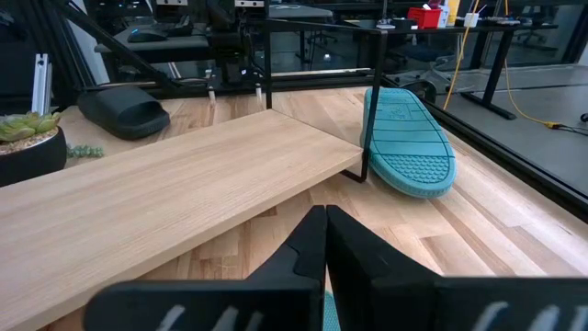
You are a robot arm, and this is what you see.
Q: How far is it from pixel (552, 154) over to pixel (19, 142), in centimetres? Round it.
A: Estimated: 314 centimetres.
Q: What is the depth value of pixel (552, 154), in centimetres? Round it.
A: Around 239 centimetres.
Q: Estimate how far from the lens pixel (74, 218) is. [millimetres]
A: It's about 249 millimetres away.
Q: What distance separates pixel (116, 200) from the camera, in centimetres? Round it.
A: Depth: 28 centimetres.
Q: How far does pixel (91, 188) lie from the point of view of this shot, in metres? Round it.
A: It's roughly 0.29 metres from the lens.
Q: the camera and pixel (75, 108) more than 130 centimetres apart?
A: no
